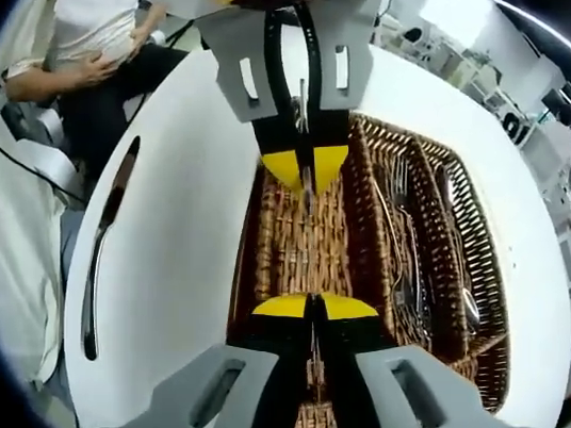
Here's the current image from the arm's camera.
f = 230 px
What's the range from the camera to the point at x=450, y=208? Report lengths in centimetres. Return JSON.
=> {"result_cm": 24}
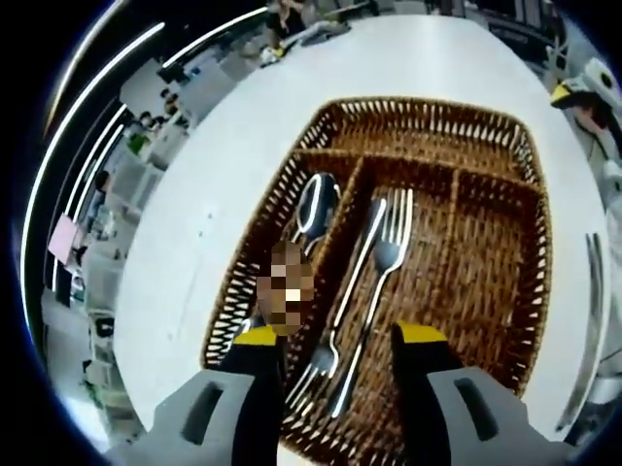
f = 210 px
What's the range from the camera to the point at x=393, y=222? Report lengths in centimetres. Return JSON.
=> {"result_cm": 15}
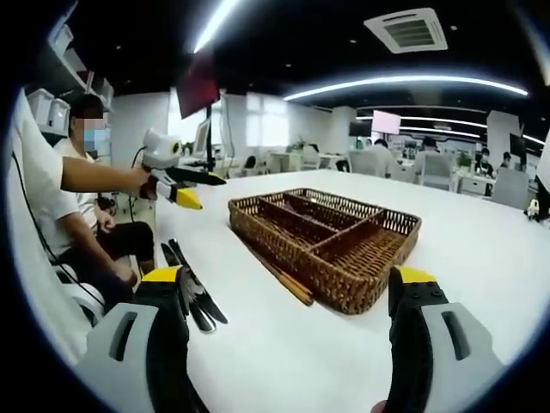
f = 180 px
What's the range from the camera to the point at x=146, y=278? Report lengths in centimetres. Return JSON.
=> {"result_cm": 8}
